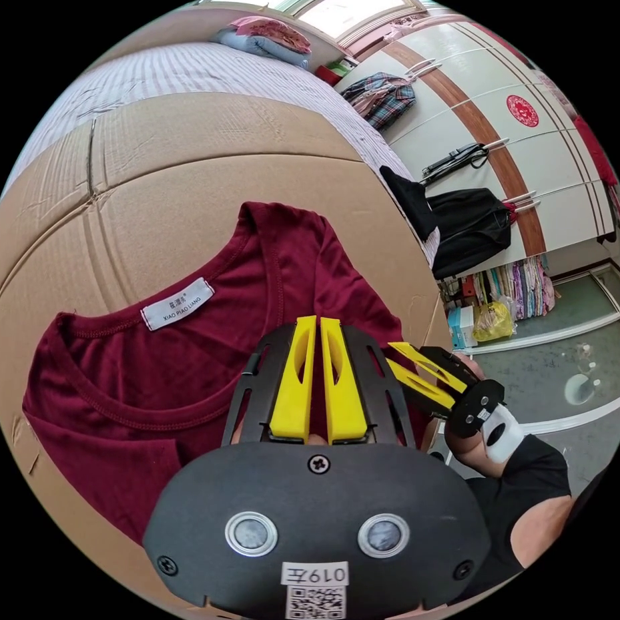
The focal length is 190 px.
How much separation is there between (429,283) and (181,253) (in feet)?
2.55

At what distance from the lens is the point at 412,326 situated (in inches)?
18.82

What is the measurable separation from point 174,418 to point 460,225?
245.3 centimetres

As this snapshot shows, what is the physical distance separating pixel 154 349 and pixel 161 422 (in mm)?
78

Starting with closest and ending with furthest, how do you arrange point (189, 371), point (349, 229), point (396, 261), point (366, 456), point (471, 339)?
point (366, 456), point (189, 371), point (349, 229), point (396, 261), point (471, 339)

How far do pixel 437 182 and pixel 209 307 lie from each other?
252.7 centimetres

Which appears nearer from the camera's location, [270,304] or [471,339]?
[270,304]

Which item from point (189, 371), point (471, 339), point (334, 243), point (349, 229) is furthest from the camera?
point (471, 339)

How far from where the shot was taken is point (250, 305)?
0.23 m

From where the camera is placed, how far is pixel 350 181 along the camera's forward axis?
0.48 meters

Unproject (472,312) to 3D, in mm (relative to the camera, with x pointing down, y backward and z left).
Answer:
(1, -2016, -2253)

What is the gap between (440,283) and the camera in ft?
7.83

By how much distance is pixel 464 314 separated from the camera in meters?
2.12

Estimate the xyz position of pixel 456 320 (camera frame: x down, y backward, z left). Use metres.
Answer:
(0.118, -2.149, -2.053)

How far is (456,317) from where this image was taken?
2.20 m

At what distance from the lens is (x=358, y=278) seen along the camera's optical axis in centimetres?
33.7

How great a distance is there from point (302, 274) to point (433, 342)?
54.2 cm

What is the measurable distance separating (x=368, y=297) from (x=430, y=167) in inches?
90.05

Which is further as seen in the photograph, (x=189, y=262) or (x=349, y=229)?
(x=349, y=229)

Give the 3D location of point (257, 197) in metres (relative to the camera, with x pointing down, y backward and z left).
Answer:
(-0.191, -0.280, 0.089)

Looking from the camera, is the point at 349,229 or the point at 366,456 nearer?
the point at 366,456

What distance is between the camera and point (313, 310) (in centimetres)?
28.1

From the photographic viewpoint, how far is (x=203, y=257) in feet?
0.69
